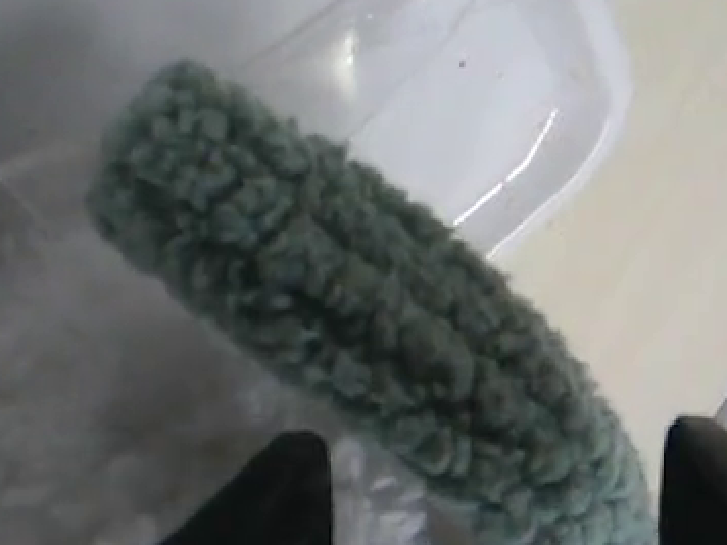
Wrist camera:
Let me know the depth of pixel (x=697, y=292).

0.39m.

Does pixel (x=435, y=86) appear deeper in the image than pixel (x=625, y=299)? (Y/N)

N.

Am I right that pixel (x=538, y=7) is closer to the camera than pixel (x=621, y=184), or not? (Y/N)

Y.

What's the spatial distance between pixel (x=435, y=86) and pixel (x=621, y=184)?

0.10m.

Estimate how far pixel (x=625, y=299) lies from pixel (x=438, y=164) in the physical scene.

0.15m.

